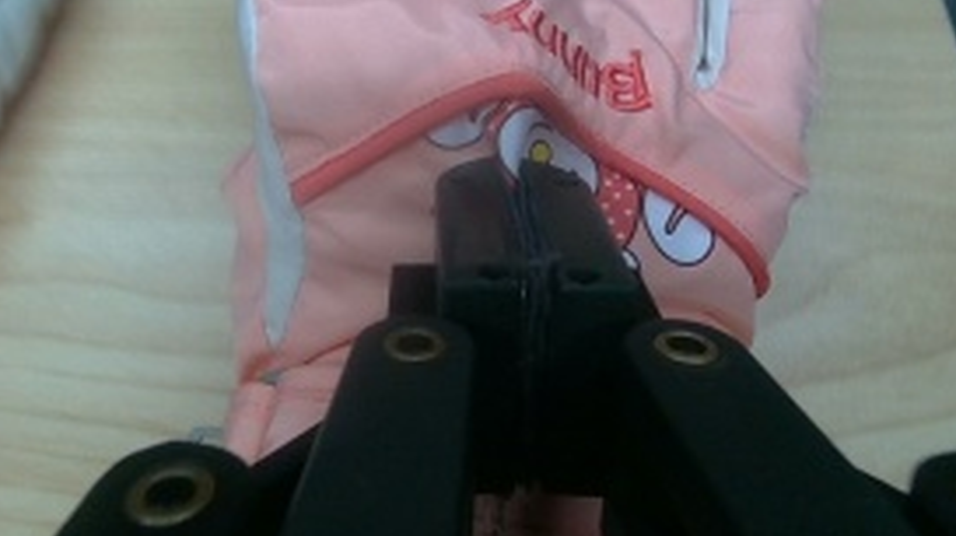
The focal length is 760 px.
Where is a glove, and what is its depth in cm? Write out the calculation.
Position in the image: (506, 8)
Edge pixels: (257, 115), (807, 115)
Size in the image = 807 - 257 = 550 px
Real size: about 9.5 cm
Distance = focal length * real size / size in the image = 760 * 9.5 / 550 = 13.1 cm
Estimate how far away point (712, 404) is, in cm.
6.4
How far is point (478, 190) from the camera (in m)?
0.100
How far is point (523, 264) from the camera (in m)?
0.082
